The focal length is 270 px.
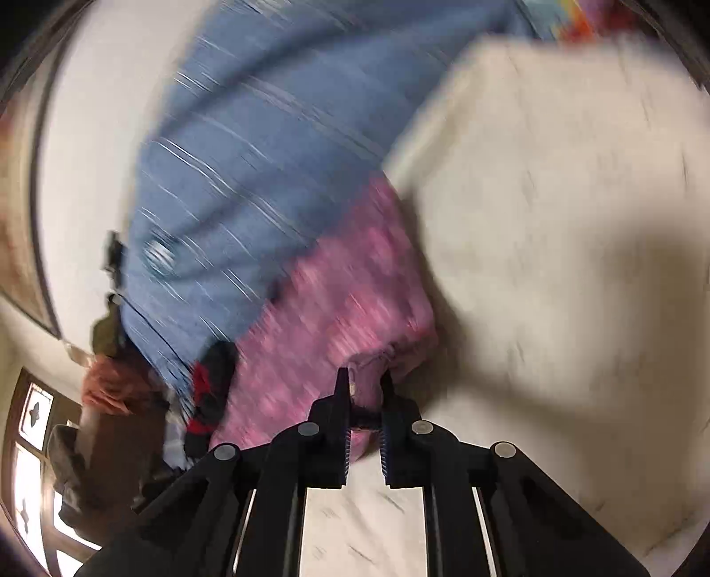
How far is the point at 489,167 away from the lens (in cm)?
15.4

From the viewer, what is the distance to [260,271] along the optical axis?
16.95 inches

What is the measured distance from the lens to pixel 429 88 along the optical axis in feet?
0.786

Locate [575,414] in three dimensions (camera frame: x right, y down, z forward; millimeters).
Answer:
(86, 45, 76)

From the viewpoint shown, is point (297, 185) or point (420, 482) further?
point (297, 185)

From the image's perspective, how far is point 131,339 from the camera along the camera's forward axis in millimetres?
687

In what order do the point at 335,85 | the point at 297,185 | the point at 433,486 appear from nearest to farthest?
the point at 433,486 < the point at 335,85 < the point at 297,185

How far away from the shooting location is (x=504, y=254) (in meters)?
0.131

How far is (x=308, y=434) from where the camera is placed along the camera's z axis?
0.076 m

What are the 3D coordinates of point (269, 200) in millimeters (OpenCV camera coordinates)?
(-127, -143, 357)

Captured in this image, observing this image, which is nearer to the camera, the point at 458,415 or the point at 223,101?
the point at 458,415

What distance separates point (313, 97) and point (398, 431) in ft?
1.155

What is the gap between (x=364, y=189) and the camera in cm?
32.8

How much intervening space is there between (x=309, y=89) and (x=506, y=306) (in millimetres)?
325

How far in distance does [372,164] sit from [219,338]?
47.0 cm

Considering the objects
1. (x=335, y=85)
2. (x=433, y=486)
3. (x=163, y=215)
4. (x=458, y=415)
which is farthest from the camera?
(x=163, y=215)

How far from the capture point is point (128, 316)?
0.616 metres

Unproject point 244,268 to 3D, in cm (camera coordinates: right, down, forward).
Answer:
(-19.3, -5.5, 43.3)

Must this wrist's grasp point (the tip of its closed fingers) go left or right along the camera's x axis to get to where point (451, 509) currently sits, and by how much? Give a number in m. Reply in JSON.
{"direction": "right", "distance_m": 0.020}

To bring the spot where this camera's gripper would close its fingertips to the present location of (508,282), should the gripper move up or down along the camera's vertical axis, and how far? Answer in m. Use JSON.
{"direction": "up", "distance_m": 0.046}

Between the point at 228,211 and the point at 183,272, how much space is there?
0.632 ft

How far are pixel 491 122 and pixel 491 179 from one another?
60 mm

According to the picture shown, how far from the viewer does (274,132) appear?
0.298 m

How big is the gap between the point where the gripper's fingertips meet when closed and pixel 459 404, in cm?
5.5

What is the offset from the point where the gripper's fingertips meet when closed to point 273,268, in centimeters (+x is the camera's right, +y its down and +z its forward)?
(-13.7, -8.9, 29.3)

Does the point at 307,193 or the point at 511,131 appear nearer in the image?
the point at 511,131

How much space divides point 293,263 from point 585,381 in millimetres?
393
